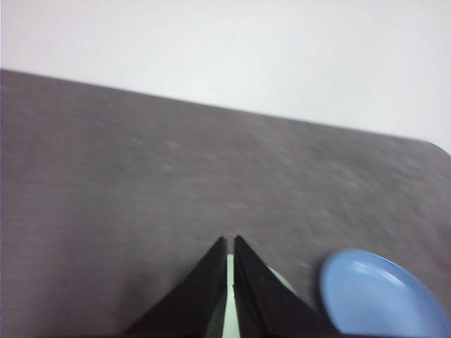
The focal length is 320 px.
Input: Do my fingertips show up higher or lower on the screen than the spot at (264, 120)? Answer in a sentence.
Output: In the photo, the fingertips appear lower than the spot at (264, 120).
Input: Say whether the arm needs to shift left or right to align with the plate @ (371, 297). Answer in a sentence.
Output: I'm going with right.
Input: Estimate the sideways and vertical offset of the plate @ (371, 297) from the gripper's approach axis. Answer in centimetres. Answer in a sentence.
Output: You'd move 20.7 cm to the right and 27.3 cm down.
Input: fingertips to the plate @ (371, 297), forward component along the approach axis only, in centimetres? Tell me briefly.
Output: 27.4 cm in the pointing direction.
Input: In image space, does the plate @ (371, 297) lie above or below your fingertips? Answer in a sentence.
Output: The plate @ (371, 297) appears below the fingertips in the picture.
